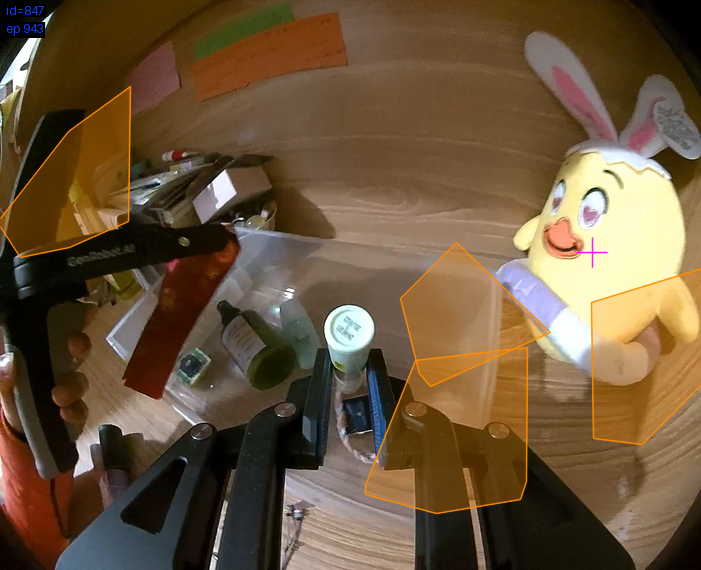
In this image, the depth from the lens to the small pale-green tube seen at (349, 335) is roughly 9 cm.
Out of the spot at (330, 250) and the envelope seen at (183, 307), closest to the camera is the envelope seen at (183, 307).
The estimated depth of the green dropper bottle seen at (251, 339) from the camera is 18 cm.
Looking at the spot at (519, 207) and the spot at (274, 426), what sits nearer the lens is the spot at (274, 426).
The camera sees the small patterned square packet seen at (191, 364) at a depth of 21 cm.
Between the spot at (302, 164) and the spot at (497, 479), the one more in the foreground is the spot at (497, 479).
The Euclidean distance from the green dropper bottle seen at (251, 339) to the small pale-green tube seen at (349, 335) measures 12 cm.
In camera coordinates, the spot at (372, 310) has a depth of 24 cm.
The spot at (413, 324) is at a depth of 23 cm.
